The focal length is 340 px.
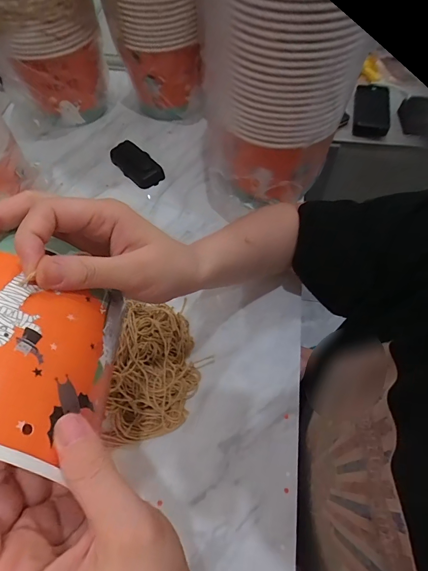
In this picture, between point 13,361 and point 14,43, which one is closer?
point 13,361

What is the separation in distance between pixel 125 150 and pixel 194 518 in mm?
551

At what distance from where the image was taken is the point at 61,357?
0.183 m

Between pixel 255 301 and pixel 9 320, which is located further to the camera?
pixel 255 301

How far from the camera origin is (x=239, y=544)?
33.7 cm

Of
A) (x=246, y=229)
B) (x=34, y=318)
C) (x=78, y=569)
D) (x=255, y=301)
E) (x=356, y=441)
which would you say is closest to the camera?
(x=78, y=569)

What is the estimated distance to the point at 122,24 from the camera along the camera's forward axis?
52.2 cm

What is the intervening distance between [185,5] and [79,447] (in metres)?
0.559

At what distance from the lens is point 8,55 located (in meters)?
0.521

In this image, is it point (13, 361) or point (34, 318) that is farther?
point (34, 318)

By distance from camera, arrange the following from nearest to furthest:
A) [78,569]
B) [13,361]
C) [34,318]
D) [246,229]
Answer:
[78,569] → [13,361] → [34,318] → [246,229]

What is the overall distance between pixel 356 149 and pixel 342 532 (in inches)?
27.09

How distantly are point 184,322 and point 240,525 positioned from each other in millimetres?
230

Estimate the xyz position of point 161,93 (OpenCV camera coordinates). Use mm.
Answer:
(-94, -345, 606)

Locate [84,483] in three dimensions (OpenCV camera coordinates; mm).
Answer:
(-56, 86, 146)

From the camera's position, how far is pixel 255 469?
369 millimetres

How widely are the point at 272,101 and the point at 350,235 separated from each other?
17.4 centimetres

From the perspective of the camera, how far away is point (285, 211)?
1.319 ft

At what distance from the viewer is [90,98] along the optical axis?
2.045 ft

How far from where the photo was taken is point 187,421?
0.393 metres

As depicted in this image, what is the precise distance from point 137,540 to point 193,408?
26.1cm

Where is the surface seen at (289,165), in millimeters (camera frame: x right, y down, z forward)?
(97, -153, 432)

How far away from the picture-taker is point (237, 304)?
0.464 meters
